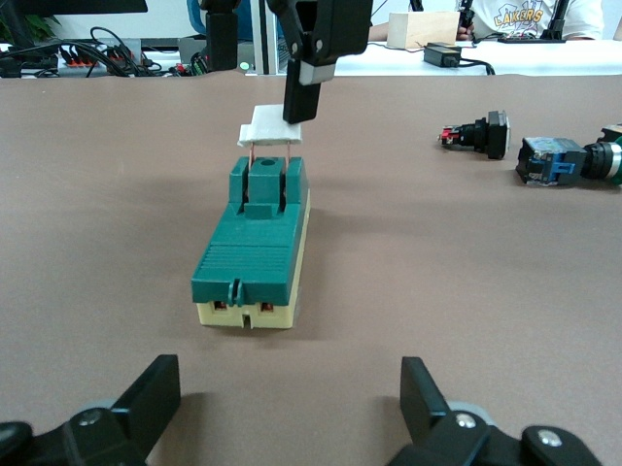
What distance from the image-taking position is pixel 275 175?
212 millimetres

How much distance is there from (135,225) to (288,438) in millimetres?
186

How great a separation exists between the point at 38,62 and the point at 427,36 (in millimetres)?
1026

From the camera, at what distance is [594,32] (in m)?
1.195

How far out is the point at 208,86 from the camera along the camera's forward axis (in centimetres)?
62.5

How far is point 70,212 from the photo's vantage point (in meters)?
0.274

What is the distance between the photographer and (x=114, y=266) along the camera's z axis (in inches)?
8.59

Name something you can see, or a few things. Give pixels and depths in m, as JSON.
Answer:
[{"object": "load switch", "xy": [253, 250], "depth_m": 0.180}]

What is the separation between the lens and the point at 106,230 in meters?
0.251

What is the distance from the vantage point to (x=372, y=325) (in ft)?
0.587

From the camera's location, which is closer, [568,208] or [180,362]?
[180,362]

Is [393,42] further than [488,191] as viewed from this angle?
Yes

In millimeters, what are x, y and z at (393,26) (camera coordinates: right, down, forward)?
(244, -650, 1153)

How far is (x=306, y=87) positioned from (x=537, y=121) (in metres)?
0.364

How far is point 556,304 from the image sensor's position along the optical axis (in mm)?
190

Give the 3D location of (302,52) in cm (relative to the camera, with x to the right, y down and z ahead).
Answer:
(-0.6, -10.3, 20.9)

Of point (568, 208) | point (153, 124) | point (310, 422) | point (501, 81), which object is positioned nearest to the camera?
point (310, 422)

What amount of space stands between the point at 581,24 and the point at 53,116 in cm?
148.8
